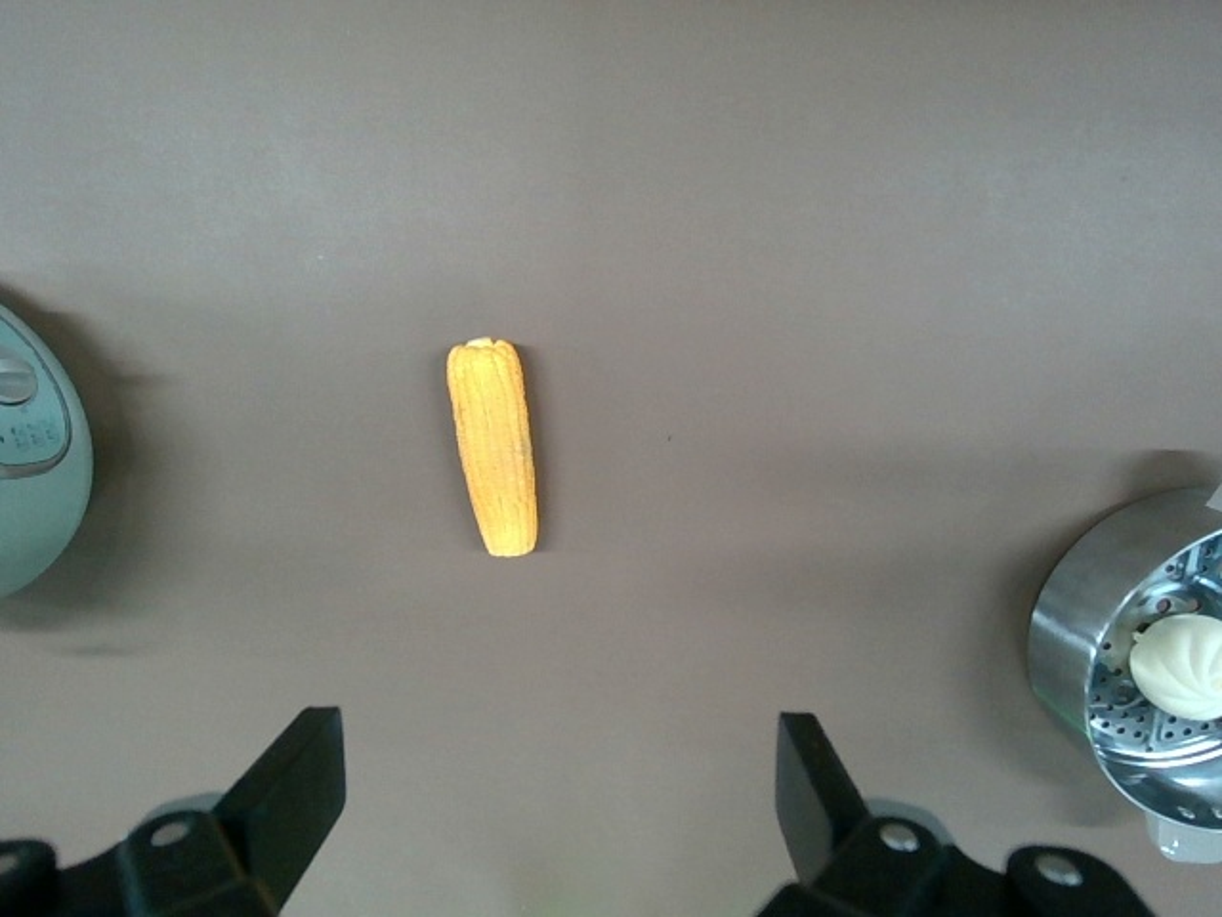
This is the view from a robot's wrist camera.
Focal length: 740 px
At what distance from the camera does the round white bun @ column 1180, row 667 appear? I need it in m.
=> 0.540 metres.
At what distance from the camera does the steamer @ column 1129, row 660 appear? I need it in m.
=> 0.576 metres.
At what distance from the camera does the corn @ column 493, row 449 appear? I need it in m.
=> 0.499 metres.
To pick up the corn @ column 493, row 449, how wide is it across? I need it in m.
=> 0.051 metres.
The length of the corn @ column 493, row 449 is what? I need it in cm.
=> 15.3 centimetres.
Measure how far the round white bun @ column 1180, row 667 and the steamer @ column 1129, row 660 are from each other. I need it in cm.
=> 3.8 centimetres.
